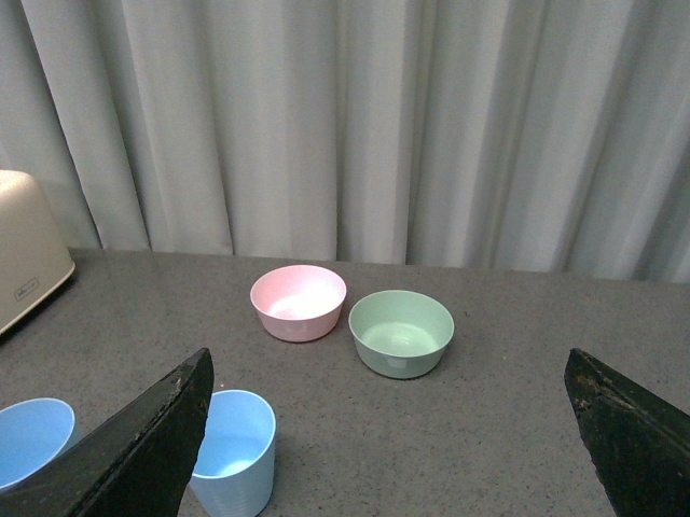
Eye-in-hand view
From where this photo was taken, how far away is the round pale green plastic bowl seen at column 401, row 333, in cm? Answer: approximately 53.2cm
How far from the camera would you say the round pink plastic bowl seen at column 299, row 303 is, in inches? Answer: approximately 23.2in
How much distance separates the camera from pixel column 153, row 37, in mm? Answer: approximately 528mm
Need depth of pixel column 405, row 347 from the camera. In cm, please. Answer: approximately 51.1cm
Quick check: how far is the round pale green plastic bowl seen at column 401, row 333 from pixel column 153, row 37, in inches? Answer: approximately 18.9in
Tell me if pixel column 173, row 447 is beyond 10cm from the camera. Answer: no
